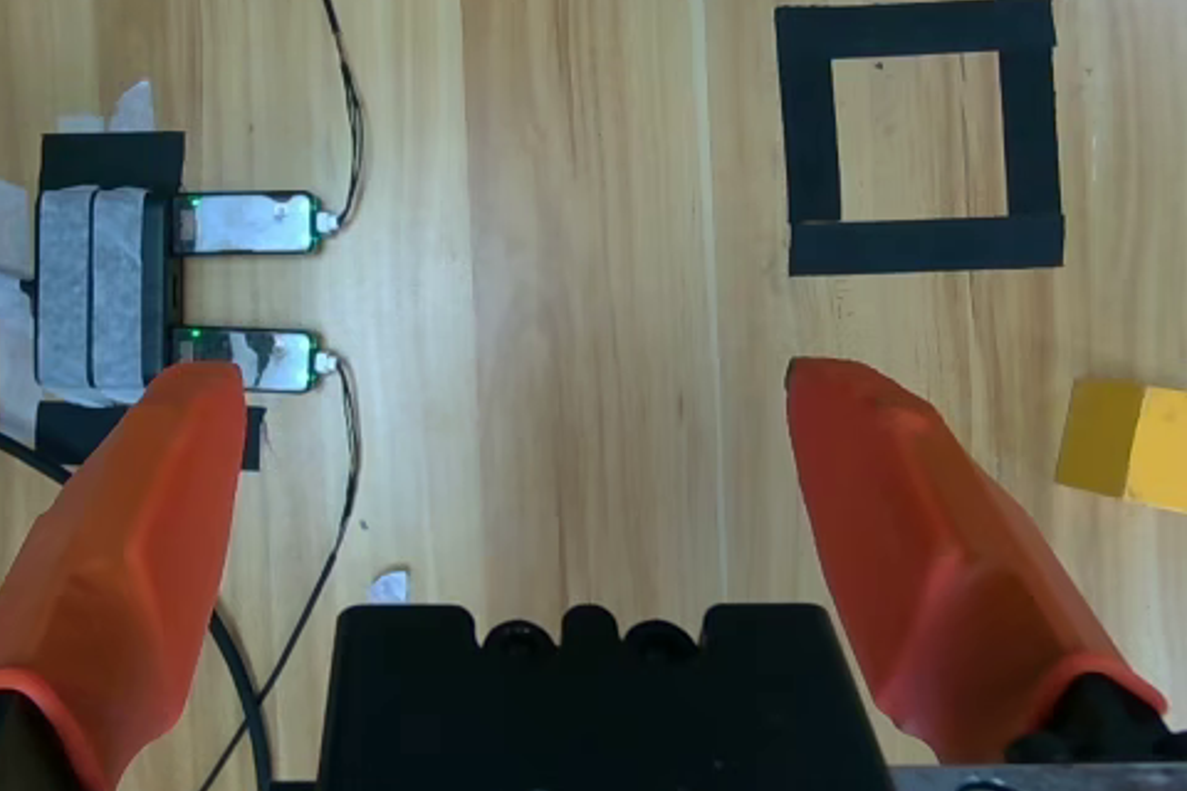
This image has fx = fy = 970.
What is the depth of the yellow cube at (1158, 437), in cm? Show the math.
Physical size ≈ 4.0 cm
Edge pixels: (1143, 506), (1169, 390)
Apparent size = √((1169 - 1143)² + (506 - 390)²) = 119 px
Depth = focal length · physical size / apparent size = 970 · 4.0 / 119 = 32.6 cm
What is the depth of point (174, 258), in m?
0.365
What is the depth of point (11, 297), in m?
0.369
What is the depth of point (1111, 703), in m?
0.089
